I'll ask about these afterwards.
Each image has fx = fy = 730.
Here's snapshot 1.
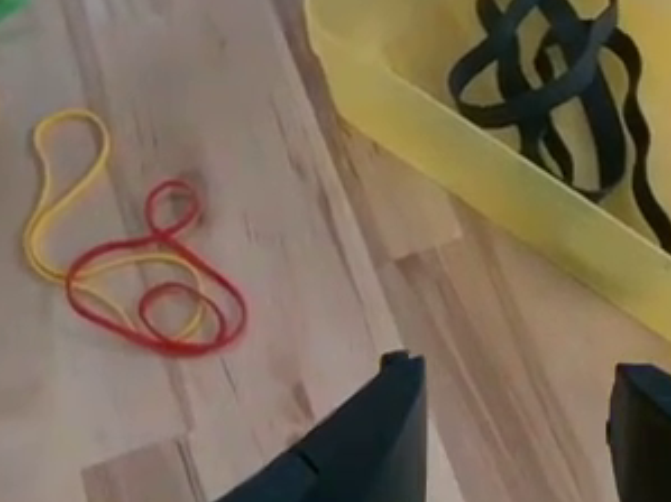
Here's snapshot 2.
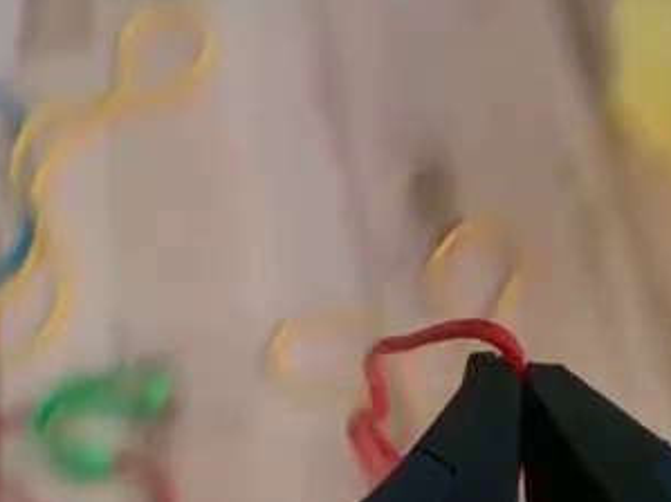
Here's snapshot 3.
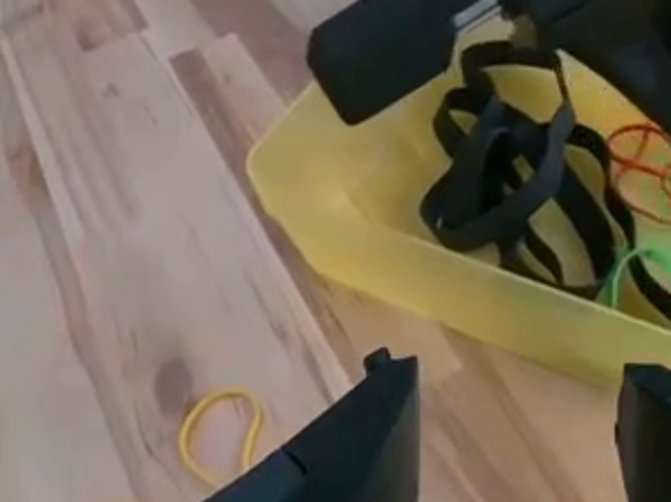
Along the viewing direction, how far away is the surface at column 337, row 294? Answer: 0.341 m.
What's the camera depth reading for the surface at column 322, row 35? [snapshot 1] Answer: 0.303 m.
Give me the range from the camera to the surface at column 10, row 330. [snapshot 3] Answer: 0.366 m.
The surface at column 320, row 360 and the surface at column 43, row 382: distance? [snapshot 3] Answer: 0.122 m.
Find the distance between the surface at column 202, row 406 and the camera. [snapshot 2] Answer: 0.254 m.
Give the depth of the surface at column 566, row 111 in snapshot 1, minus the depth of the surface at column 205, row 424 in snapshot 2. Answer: 0.104 m.
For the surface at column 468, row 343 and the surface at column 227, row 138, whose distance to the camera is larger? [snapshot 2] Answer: The surface at column 227, row 138.
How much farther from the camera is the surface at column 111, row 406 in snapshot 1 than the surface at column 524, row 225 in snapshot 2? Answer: 0.047 m.
